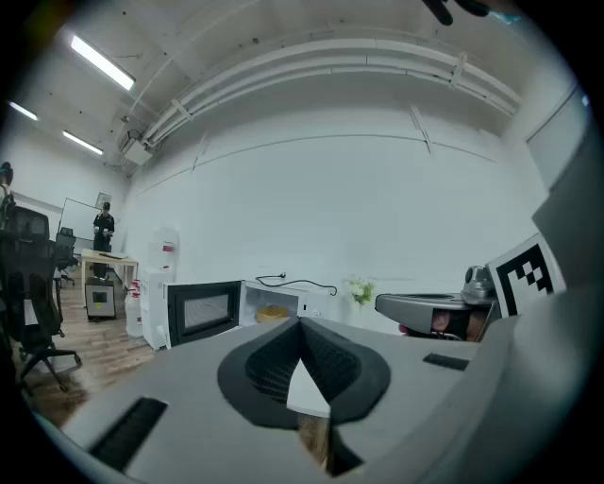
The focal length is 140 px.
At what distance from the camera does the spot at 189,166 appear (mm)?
about 1543 millimetres
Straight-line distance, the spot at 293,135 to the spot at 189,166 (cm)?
about 154.9 centimetres
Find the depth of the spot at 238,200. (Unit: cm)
about 118.2 centimetres
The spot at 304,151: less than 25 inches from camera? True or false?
false
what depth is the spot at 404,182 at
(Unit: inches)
about 33.8 inches
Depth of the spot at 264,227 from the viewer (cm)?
about 106.9 centimetres
